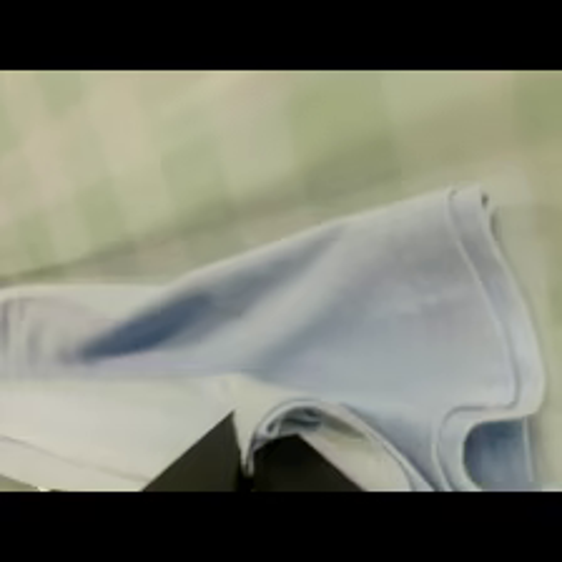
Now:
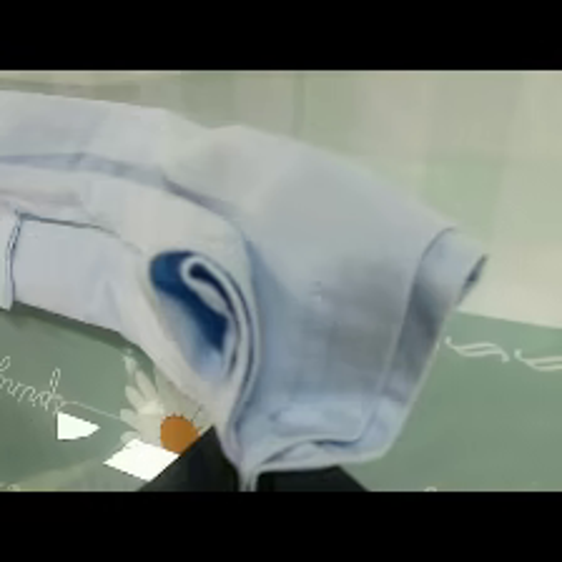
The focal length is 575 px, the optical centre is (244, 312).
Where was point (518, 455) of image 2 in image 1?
out of view
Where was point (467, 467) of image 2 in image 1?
out of view
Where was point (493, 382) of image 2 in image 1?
out of view
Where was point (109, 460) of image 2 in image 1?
out of view
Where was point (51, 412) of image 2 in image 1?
out of view
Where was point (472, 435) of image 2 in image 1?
out of view
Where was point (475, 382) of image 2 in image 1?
out of view
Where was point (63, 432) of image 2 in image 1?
out of view
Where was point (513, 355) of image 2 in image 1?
out of view
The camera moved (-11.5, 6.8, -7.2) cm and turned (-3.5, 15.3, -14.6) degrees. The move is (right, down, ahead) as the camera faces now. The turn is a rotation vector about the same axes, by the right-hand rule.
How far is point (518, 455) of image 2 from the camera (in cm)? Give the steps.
Match in image 1: out of view, so can't triangulate
Depth ≈ 31.5 cm
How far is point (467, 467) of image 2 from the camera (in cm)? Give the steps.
Match in image 1: out of view, so can't triangulate
Depth ≈ 33.2 cm
